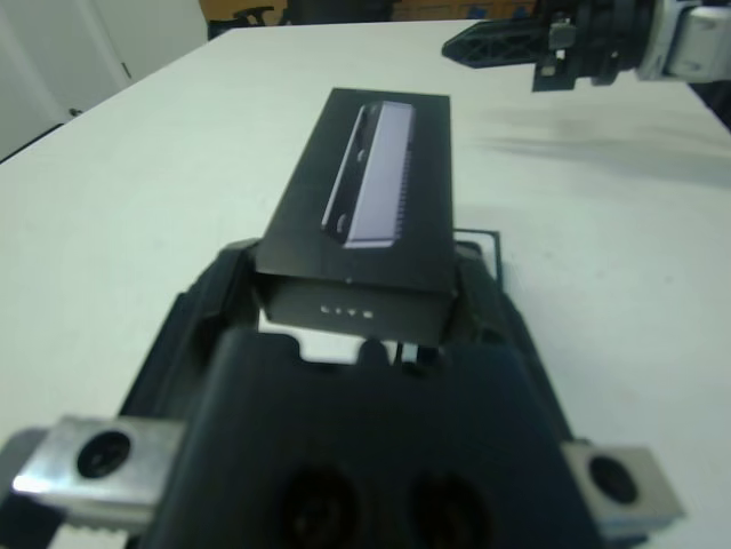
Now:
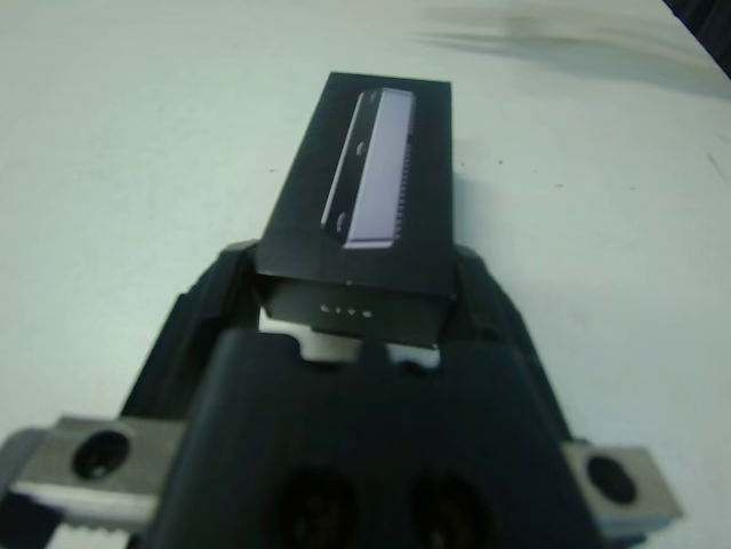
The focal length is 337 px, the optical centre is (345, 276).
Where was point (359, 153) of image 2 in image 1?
moved
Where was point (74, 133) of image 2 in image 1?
[212, 221]
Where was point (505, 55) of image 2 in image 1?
[552, 156]
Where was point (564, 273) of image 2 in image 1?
[609, 353]
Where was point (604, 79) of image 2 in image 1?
[646, 176]
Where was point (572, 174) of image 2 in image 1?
[616, 264]
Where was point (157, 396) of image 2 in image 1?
on the gripper
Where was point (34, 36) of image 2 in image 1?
[174, 140]
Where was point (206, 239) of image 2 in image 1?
hidden
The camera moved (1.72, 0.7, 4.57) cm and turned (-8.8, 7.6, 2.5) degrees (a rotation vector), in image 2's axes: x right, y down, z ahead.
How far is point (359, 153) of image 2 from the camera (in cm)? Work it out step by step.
Match in image 1: it moved, so can't triangulate
Estimated depth ≈ 11.6 cm
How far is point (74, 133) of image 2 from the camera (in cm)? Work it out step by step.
Match in image 1: (212, 221)
Lens distortion: small
Corrected for the turn = (212, 221) rotated by (8.8, -7.6, -2.5) degrees = (147, 168)
Parallax in x = 147 − 74 = 73 px
Pixels from centre = 147 − 345 = -198 px
Depth = (focal length × move right − pixels from centre × move ahead) / parallax = (337 × 1.72 − (-198) × 4.57) / 73 = (579.64 − (-904.86)) / 73 = 1484.5 / 73 = 20.3 cm
